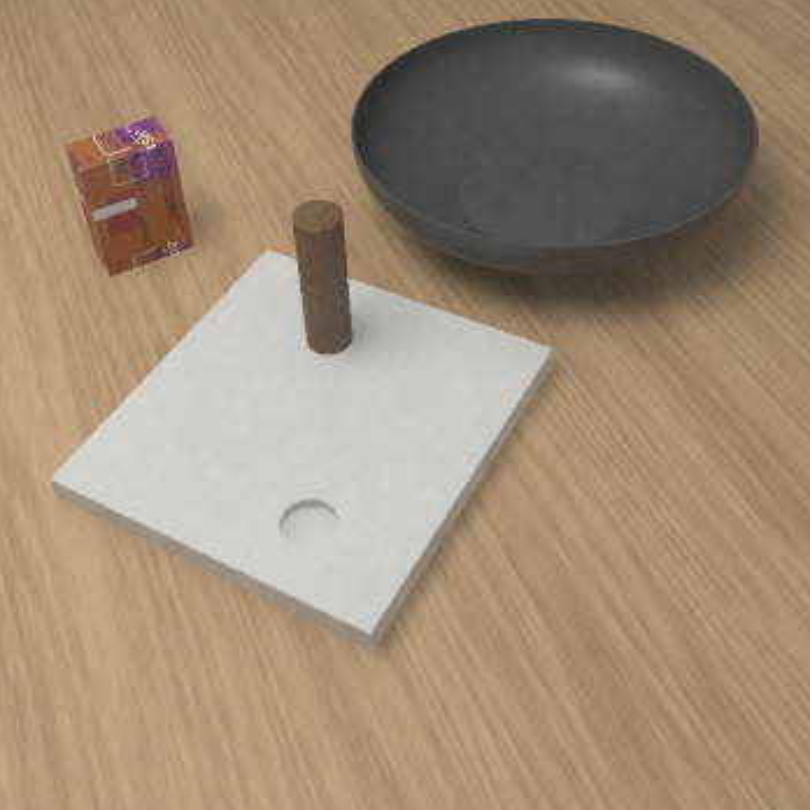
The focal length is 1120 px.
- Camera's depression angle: 48 degrees
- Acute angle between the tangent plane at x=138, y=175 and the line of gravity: 0 degrees
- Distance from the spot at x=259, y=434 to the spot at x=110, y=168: 0.13 m
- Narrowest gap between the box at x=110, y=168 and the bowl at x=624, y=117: 0.07 m
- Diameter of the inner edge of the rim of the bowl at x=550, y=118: 0.17 m
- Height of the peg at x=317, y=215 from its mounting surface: 0.06 m
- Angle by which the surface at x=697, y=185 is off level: 31 degrees
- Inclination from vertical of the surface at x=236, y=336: 90 degrees
